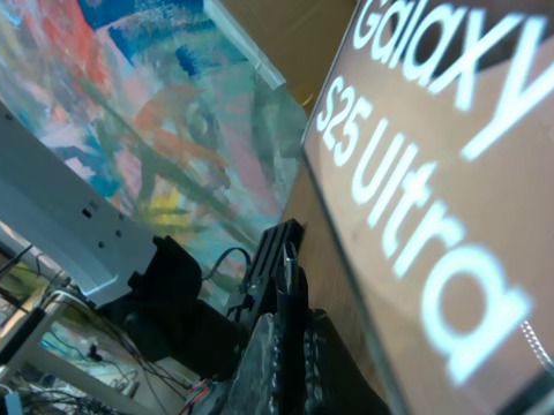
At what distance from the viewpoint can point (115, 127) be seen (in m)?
1.07

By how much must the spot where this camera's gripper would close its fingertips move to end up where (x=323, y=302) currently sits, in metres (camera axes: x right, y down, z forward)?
(0.049, 0.067, 0.303)

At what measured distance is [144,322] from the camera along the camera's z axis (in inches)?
12.65

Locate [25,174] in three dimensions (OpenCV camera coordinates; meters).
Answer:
(-0.176, -0.023, 0.263)

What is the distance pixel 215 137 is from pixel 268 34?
32.6cm

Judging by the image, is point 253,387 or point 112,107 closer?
point 253,387

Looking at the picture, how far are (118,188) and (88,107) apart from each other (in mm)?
301

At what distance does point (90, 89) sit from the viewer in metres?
1.00

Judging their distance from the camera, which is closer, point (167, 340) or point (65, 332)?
point (167, 340)

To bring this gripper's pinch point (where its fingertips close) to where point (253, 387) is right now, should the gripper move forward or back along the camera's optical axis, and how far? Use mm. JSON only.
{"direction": "back", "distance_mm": 31}

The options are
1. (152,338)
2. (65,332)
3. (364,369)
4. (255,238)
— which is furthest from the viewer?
(65,332)

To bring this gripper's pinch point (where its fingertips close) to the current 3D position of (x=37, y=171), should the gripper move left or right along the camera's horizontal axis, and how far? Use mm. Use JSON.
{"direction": "left", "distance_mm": 174}

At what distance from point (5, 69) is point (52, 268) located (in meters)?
0.87

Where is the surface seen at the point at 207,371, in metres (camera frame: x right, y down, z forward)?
(-0.068, 0.162, 0.369)

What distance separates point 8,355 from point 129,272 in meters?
1.22

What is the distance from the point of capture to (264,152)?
3.162ft

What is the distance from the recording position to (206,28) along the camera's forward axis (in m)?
0.79

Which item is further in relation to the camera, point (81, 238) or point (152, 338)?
point (152, 338)

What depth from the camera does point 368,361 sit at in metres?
0.31

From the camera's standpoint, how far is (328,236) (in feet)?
1.57

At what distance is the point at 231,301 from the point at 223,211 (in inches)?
28.37

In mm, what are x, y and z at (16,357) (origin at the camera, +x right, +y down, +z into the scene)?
(-832, 482, 1201)

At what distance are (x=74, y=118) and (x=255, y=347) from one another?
1211mm

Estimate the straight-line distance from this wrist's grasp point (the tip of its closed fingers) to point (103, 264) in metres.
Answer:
0.24

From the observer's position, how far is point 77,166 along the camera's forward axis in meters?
1.25

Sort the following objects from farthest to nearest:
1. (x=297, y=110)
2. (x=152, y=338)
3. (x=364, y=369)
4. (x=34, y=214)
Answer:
(x=297, y=110)
(x=152, y=338)
(x=364, y=369)
(x=34, y=214)

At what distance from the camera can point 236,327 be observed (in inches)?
15.77
